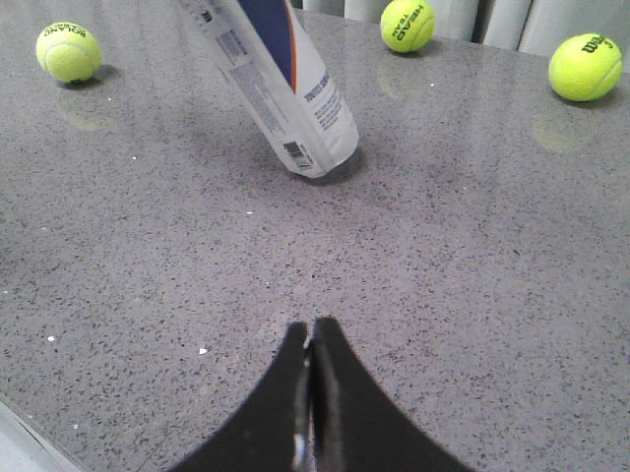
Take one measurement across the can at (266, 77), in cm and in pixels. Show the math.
True size ≈ 7.0 cm
Opposite edges: (236, 97), (314, 47)
Size in the image = sqrt((314 - 236)^2 + (97 - 47)^2) = 93 px
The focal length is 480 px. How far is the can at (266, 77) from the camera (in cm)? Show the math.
Depth = focal length * true size / size in the image = 480 * 7.0 / 93 = 36.1 cm
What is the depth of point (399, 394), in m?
0.284
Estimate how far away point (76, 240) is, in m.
0.388
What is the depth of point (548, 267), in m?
0.352
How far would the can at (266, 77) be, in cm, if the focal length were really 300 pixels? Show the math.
Depth = focal length * true size / size in the image = 300 * 7.0 / 93 = 22.6 cm
